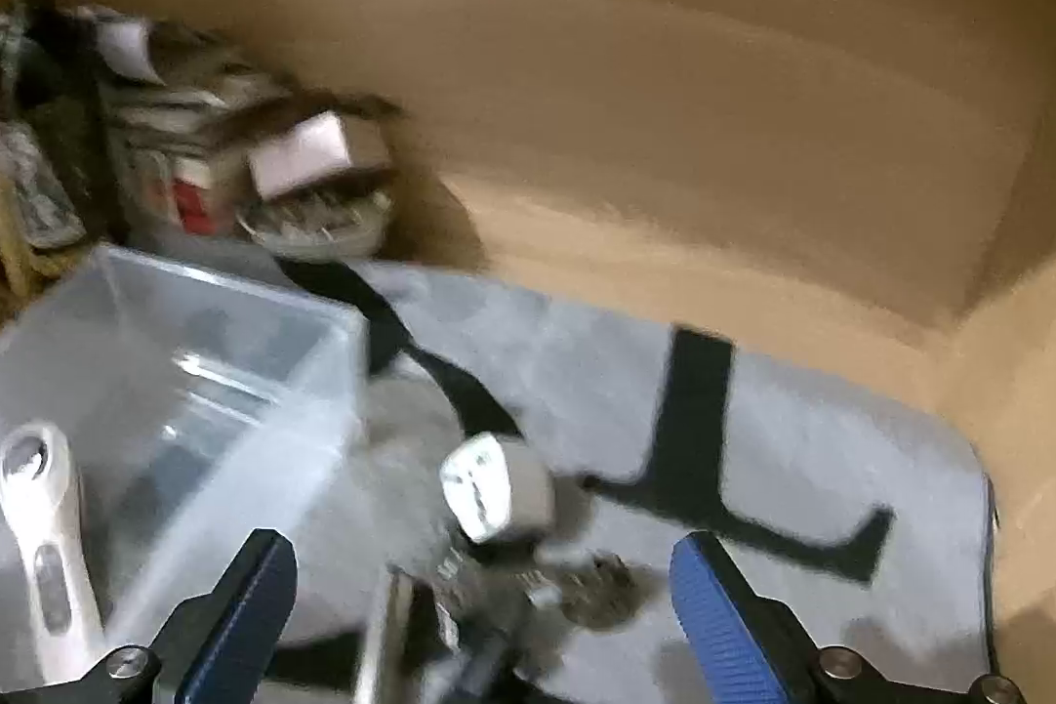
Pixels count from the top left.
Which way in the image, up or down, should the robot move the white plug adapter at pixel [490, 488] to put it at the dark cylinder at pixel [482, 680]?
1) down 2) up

1

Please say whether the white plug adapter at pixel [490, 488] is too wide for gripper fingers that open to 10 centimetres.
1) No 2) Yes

1

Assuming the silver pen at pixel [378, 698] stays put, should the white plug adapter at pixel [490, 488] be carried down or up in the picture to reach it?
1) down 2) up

1

